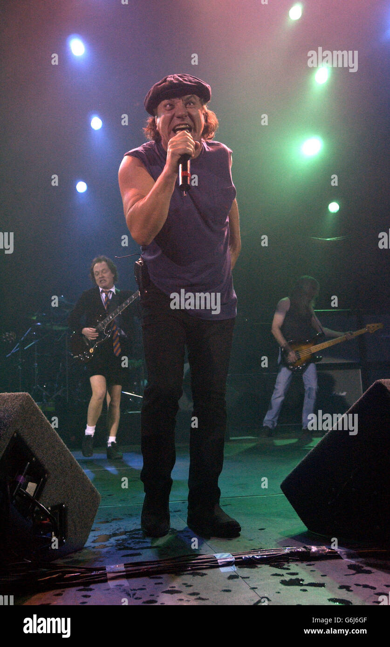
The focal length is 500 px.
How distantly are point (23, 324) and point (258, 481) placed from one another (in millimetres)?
4511

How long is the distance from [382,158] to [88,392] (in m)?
4.70

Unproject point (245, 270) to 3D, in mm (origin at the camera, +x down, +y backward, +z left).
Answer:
(-752, -7121, -715)

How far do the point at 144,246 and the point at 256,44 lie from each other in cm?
431

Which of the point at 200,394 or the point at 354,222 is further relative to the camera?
the point at 354,222

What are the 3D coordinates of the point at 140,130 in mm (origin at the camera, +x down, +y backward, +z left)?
(-2537, -6582, 722)

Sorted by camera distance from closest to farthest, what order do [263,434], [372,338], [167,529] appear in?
[167,529]
[263,434]
[372,338]

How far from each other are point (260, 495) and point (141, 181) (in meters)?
1.82

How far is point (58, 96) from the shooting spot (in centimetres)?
611

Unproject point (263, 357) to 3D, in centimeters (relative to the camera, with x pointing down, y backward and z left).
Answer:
(43, -628, -86)

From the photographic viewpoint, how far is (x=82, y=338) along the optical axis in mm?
4824

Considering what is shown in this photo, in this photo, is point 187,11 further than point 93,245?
No

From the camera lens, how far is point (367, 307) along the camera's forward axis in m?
6.67

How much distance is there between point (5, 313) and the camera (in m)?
7.71

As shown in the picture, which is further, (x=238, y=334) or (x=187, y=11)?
(x=238, y=334)

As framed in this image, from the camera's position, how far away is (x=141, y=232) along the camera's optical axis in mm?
1900

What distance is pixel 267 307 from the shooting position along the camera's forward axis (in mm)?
7047

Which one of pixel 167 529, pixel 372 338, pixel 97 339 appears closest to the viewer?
pixel 167 529

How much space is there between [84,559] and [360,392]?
5.07 meters

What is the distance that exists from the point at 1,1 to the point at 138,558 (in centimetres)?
533

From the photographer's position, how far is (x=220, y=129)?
629 cm

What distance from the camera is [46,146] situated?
6.67 metres

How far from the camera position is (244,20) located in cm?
517
